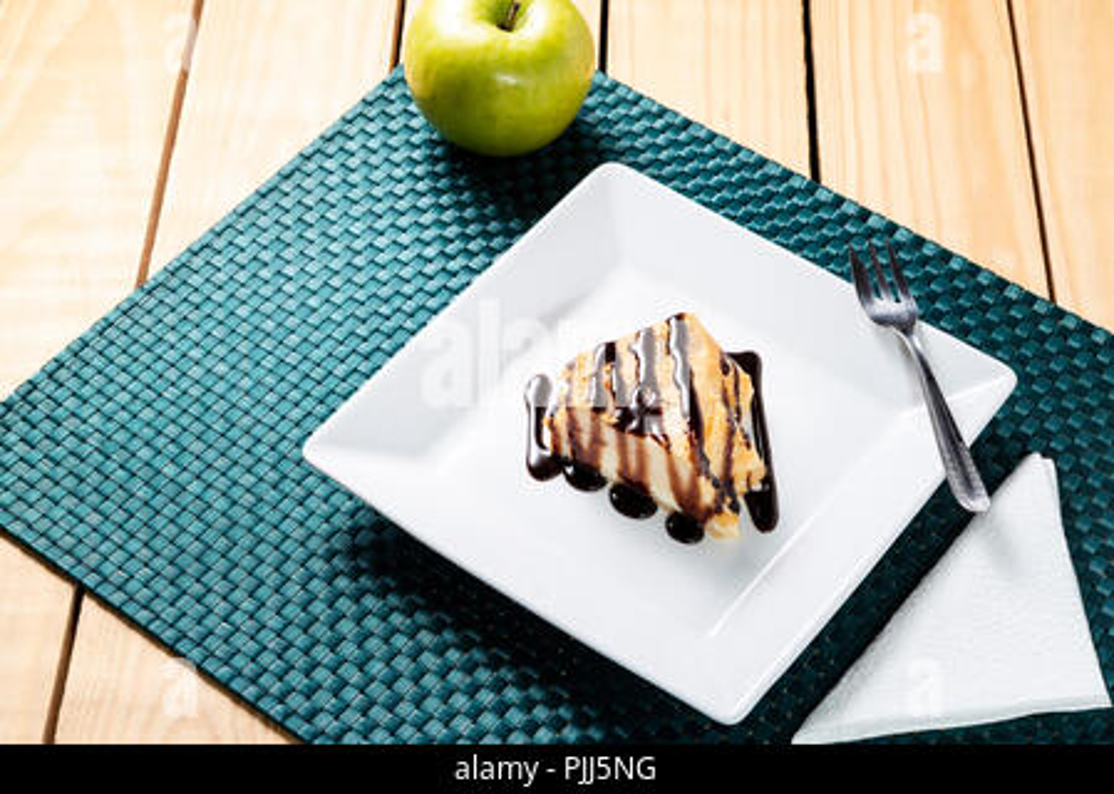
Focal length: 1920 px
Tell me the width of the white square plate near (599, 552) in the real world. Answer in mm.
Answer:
187 mm.
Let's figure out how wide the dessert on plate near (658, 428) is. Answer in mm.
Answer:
79 mm.
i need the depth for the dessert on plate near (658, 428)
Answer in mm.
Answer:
732 mm.
